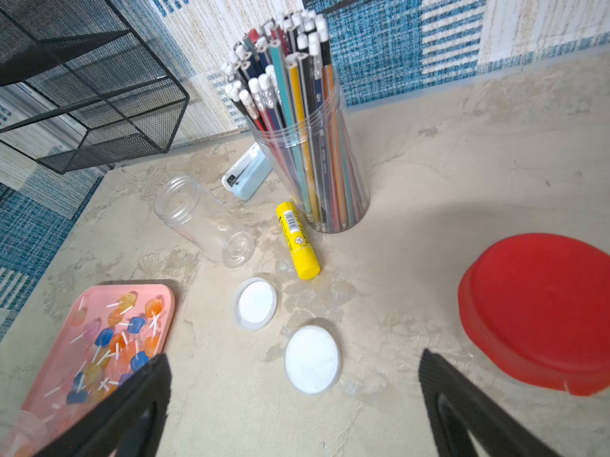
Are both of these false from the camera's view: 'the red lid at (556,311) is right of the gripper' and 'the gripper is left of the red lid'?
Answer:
no
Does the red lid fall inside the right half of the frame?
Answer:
yes
